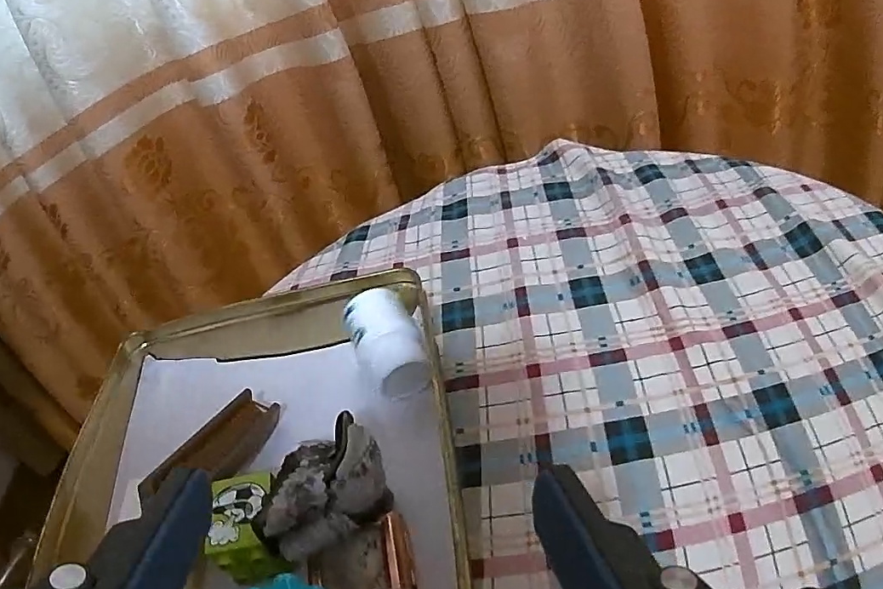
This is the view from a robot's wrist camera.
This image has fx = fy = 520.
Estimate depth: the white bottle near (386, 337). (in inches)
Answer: about 10.8 in
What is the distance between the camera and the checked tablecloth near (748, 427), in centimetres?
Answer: about 19.6 cm
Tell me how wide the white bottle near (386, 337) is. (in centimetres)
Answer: about 3.8 cm
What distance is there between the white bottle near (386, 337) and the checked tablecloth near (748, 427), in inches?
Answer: about 7.5 in
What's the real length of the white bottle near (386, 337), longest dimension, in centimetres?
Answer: about 6.4 cm
